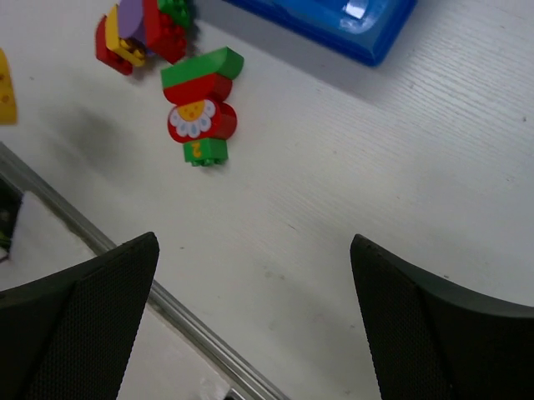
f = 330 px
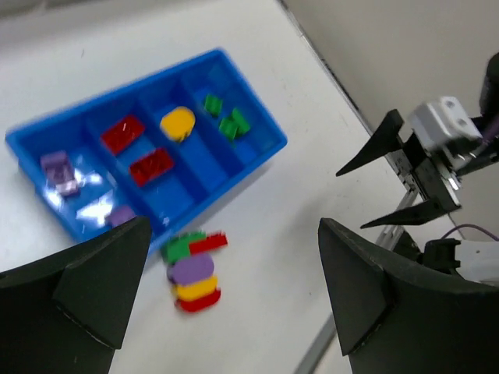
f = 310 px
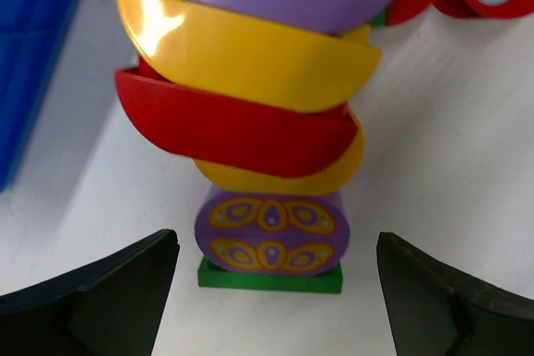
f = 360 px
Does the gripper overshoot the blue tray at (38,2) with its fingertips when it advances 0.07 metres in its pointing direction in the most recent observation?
yes
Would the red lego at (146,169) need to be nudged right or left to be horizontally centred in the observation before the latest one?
right
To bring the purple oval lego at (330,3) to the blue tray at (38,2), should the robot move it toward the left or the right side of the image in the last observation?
left
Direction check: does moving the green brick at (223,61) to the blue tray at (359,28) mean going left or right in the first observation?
right
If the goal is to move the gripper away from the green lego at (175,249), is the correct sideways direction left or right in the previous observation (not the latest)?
right
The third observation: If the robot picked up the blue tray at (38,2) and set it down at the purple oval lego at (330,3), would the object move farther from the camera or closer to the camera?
closer
